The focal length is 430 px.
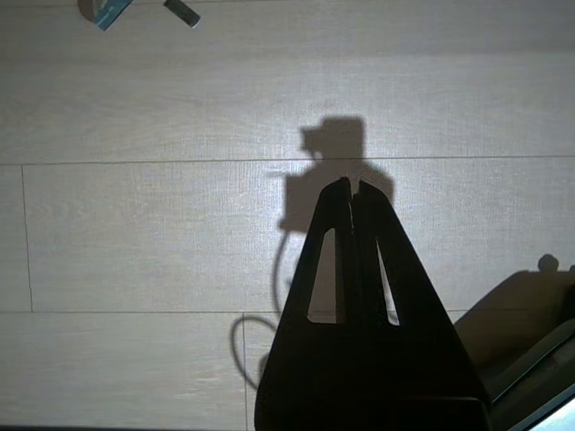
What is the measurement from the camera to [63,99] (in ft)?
1.857

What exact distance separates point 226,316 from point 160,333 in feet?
0.301

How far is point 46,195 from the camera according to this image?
22.86 inches

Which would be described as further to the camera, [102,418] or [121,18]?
[102,418]

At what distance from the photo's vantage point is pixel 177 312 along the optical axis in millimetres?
577

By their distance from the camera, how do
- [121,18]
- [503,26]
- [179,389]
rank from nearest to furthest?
1. [503,26]
2. [121,18]
3. [179,389]

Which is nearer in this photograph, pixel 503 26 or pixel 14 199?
pixel 503 26

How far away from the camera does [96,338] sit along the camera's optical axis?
0.593 meters

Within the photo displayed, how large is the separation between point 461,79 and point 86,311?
0.570m

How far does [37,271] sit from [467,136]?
586 millimetres

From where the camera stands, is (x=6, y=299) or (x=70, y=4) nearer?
(x=70, y=4)

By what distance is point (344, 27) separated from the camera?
525 millimetres

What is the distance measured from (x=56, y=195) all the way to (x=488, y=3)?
596 millimetres

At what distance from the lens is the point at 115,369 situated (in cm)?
59.5

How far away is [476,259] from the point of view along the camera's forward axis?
1.756 ft

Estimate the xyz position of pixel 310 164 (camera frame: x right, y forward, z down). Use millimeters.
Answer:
(30, 545, -64)

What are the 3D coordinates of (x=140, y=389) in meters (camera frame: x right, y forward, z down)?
(-0.197, 0.595, 0.236)

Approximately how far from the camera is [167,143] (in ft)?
1.832

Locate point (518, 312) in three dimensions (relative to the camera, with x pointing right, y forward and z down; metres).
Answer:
(0.298, 0.536, 0.125)

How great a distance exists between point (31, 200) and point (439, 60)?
553 millimetres

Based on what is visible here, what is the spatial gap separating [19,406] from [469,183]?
0.676 metres

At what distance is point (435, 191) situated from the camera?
0.533m

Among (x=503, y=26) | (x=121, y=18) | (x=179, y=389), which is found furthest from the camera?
(x=179, y=389)
